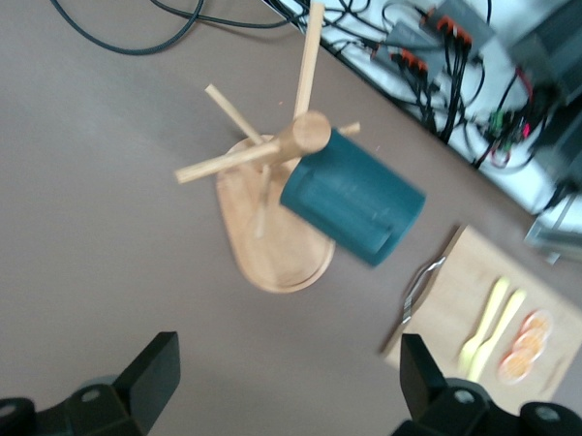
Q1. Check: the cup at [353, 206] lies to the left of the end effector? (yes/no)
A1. no

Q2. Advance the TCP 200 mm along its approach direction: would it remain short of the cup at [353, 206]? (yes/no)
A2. no

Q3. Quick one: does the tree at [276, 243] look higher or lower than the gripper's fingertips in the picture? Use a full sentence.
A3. In the picture, the tree at [276, 243] appears higher than the gripper's fingertips.

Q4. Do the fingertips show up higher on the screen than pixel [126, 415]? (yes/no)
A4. Yes.

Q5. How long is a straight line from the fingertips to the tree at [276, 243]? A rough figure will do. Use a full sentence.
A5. From the fingertips, the distance to the tree at [276, 243] comes to 352 mm.

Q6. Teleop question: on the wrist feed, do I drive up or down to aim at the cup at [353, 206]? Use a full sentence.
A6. In the camera picture, the jaws need to travel toward the cup at [353, 206] by going up.

